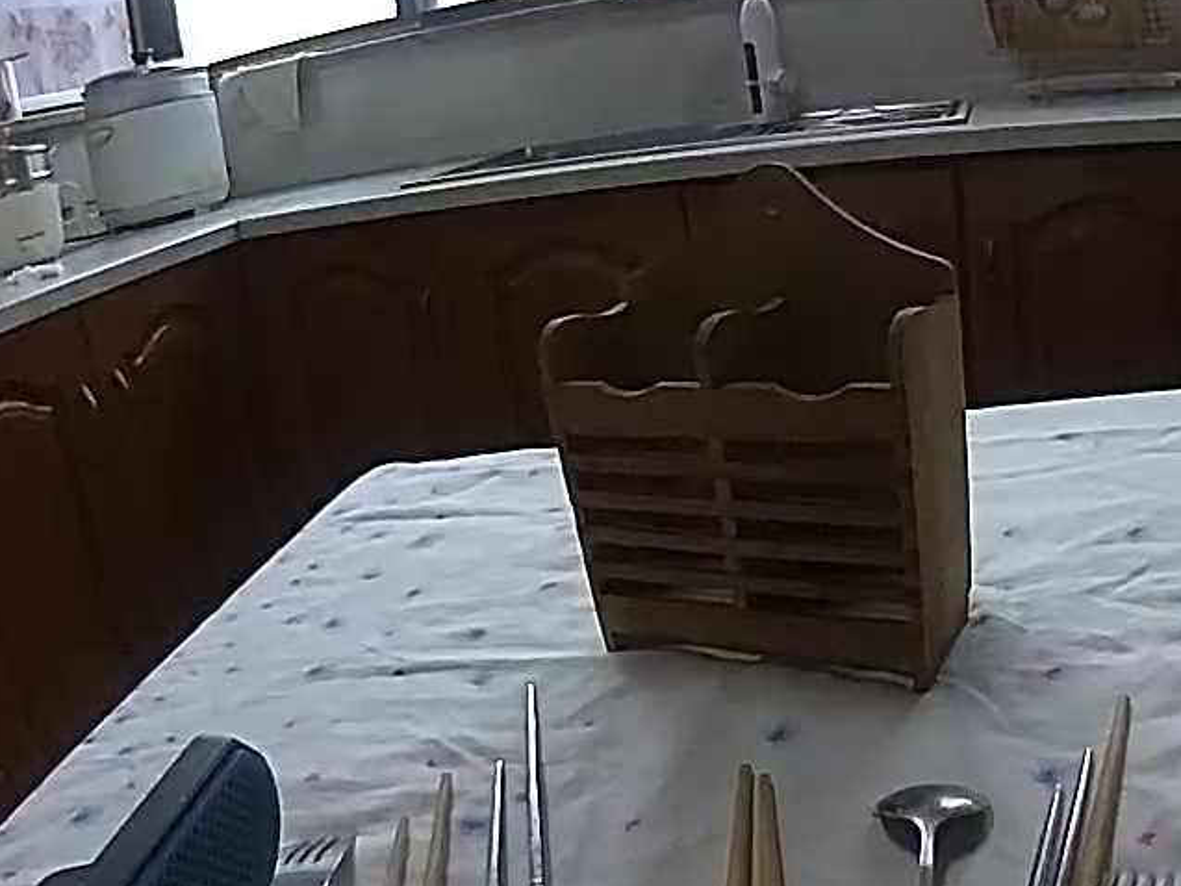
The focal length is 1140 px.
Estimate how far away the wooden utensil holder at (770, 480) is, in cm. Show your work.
True span: about 17.7 cm
Opposite edges: (744, 172), (764, 661)
Span in the image = sqrt((764 - 744)^2 + (661 - 172)^2) = 489 px
Depth = focal length * true span / span in the image = 1140 * 17.7 / 489 = 41.3 cm
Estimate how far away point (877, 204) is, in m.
1.284
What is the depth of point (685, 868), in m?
0.304
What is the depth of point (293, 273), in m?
1.482
